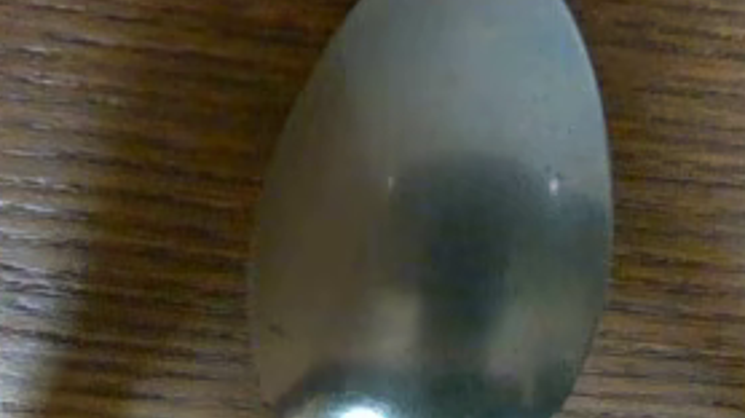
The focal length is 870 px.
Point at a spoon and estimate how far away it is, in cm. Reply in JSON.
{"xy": [435, 210], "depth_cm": 6.7}
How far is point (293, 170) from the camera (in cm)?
7.0
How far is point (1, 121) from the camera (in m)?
0.074
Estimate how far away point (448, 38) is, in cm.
6.5
